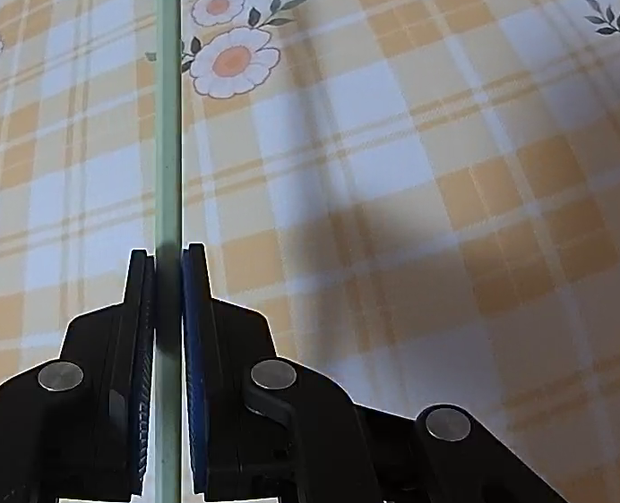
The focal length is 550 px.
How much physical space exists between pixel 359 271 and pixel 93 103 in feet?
0.48

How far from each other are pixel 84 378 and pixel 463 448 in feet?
0.18

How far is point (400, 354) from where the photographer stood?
0.16m

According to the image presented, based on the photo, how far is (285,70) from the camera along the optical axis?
213 millimetres

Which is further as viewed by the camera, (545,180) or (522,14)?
(522,14)

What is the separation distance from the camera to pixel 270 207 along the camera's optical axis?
0.629ft

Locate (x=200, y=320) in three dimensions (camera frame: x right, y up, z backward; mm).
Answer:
(-18, -12, -93)

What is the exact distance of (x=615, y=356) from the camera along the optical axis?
146 mm

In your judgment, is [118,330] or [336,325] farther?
[336,325]

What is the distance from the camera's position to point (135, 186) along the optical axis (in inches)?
8.19

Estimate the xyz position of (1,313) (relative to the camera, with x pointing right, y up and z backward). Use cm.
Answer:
(-12.2, -3.0, -19.9)

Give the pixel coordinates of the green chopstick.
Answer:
[168,116]

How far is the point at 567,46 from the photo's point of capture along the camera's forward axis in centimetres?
18.6

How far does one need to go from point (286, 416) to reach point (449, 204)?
11.7 centimetres

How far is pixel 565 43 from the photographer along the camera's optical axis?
18.7 cm

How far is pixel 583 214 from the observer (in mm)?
164

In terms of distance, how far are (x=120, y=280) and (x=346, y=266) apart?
8.2 cm

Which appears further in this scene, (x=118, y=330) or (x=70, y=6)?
(x=70, y=6)
